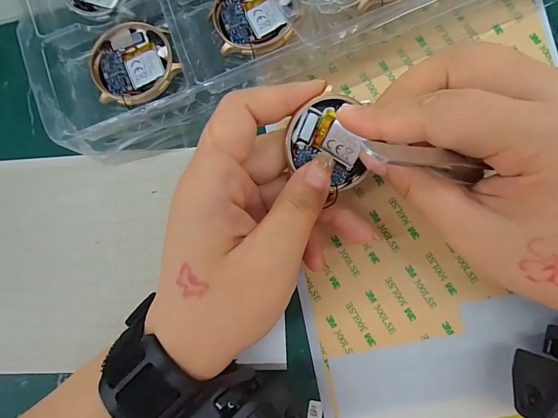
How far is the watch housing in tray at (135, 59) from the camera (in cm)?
19.4
